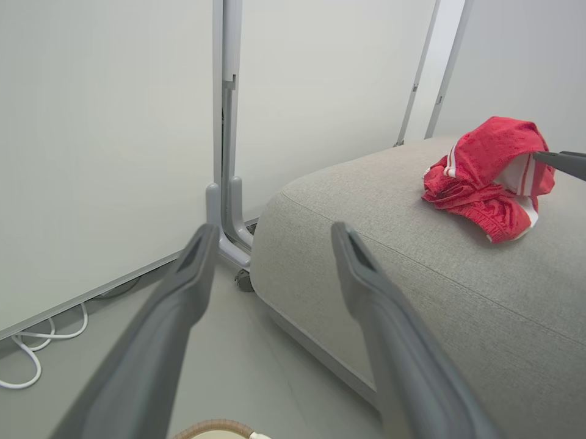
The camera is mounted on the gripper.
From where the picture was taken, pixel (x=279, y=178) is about 0.968 m away.
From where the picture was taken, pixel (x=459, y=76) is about 1.274 m away.
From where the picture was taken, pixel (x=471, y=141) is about 0.406 m away.
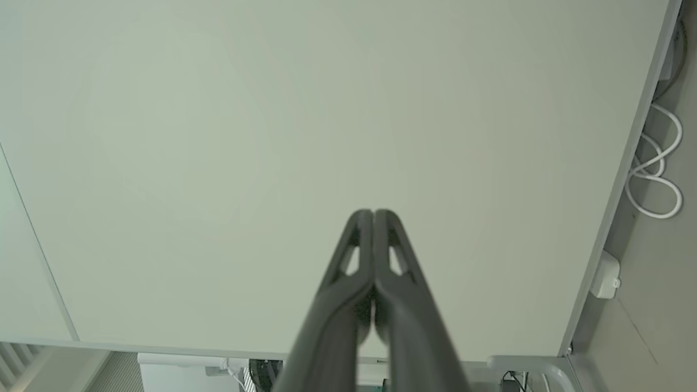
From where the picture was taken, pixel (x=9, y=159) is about 0.790 m away.
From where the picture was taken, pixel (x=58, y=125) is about 0.751 m away.
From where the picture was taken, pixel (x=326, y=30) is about 0.640 m away.
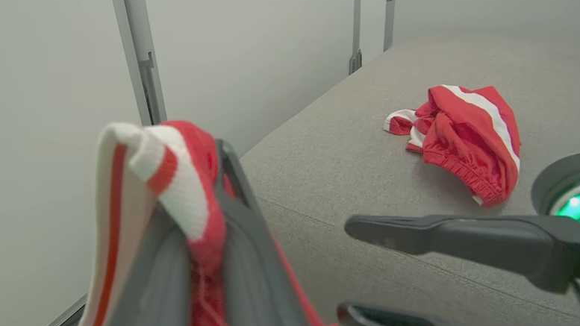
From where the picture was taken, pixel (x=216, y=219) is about 0.070 m away.
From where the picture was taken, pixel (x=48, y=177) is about 0.575 m away.
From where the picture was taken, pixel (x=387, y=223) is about 0.161 m away.
